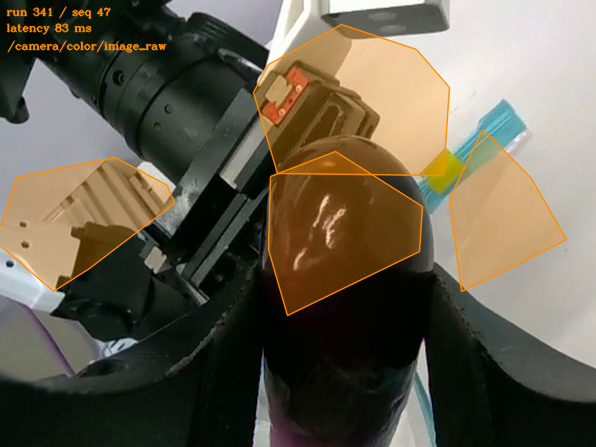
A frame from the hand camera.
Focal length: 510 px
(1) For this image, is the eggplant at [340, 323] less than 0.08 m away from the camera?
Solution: No
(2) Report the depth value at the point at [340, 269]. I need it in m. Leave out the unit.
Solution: 0.118
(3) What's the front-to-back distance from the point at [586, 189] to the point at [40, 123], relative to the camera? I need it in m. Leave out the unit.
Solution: 0.254
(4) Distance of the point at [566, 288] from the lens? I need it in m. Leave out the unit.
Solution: 0.389
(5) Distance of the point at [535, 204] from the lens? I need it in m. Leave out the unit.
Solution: 0.438
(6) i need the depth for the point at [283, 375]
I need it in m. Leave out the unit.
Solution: 0.133
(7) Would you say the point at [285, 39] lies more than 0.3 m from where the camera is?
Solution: No
